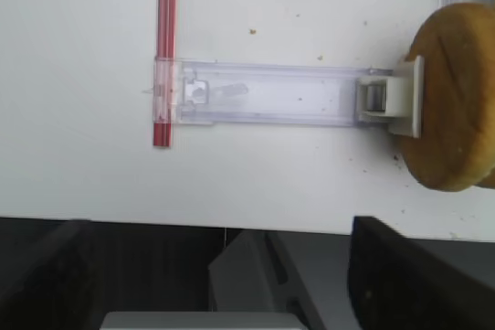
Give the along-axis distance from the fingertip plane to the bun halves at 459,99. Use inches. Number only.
3
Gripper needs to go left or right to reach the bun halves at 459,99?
right
